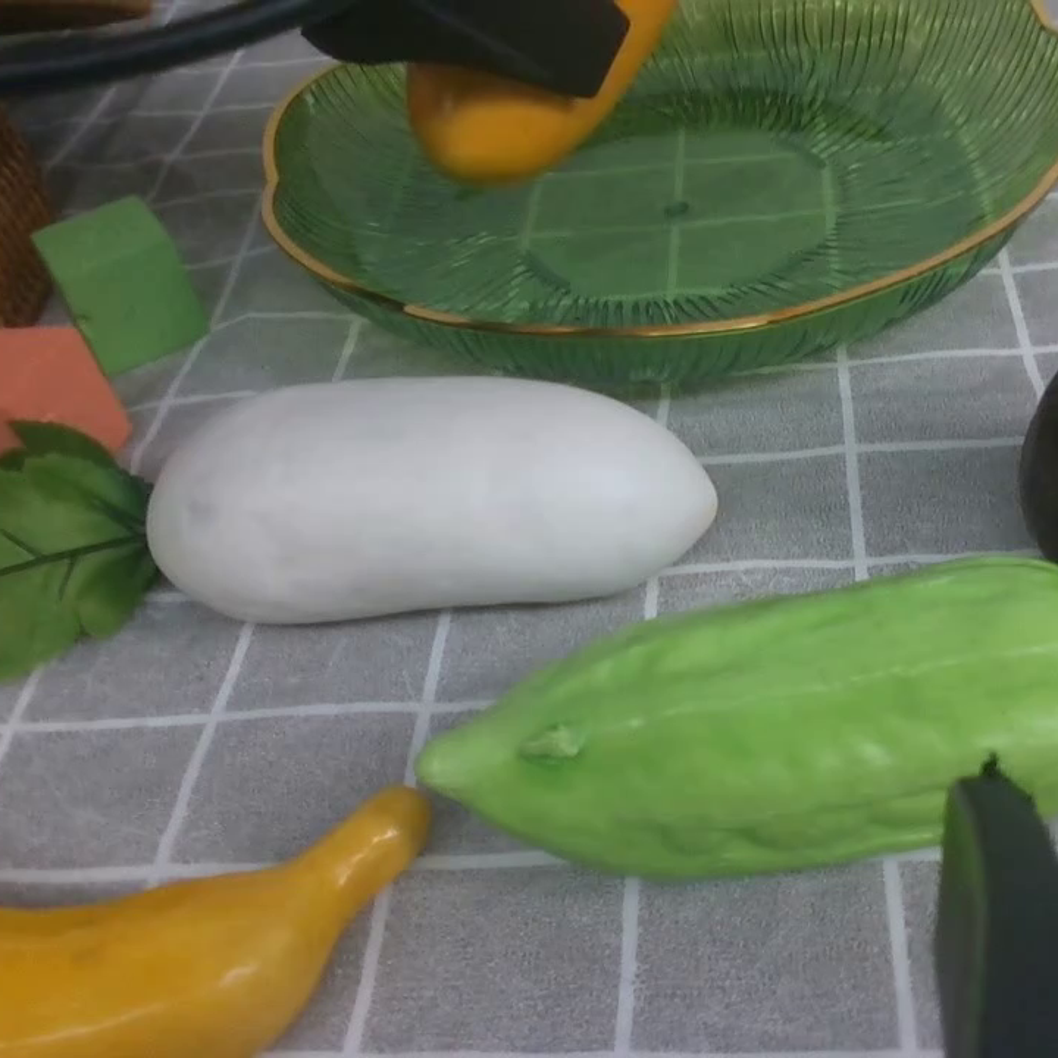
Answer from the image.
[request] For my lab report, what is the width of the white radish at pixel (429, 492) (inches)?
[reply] 2.1 in
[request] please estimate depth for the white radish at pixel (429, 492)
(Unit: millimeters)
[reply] 280 mm
